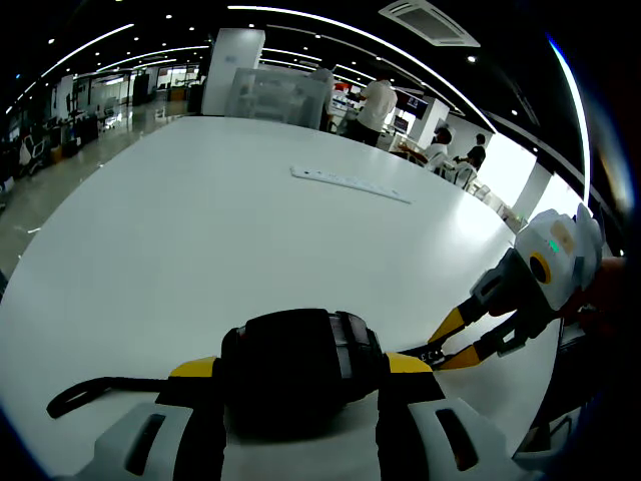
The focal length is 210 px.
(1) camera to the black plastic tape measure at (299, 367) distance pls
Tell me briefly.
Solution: Somewhere near 6.7cm.
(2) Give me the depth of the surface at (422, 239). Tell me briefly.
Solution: I'd estimate 30.6cm.
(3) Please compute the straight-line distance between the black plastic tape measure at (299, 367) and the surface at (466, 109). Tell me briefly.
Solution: roughly 634.4cm
